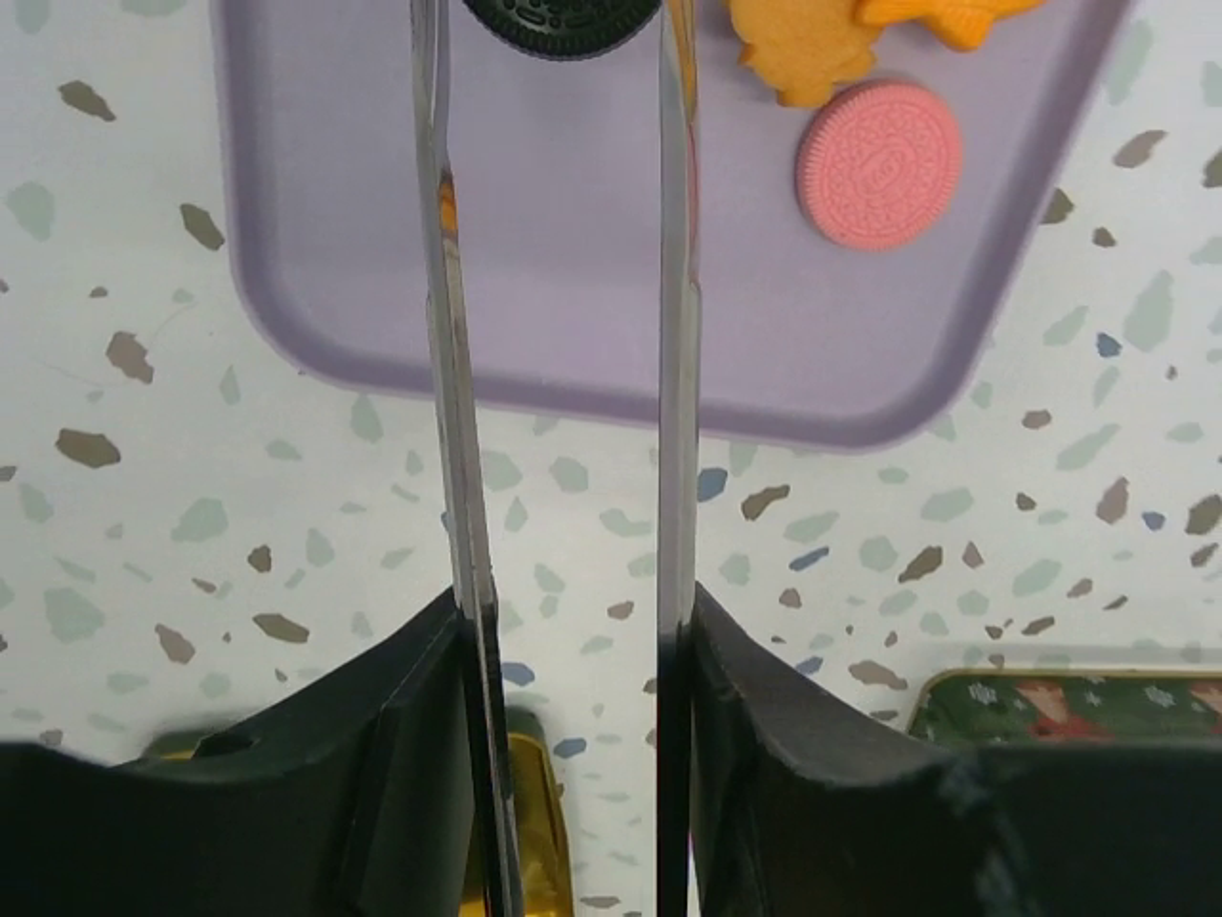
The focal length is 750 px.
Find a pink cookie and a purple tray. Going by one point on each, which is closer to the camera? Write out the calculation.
Pink cookie: at (881, 157), depth ≈ 20.2 cm
Purple tray: at (837, 348), depth ≈ 23.7 cm
Depths: 20.2 < 23.7
Answer: pink cookie
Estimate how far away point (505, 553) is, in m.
0.272
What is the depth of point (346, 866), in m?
0.062
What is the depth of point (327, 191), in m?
0.204
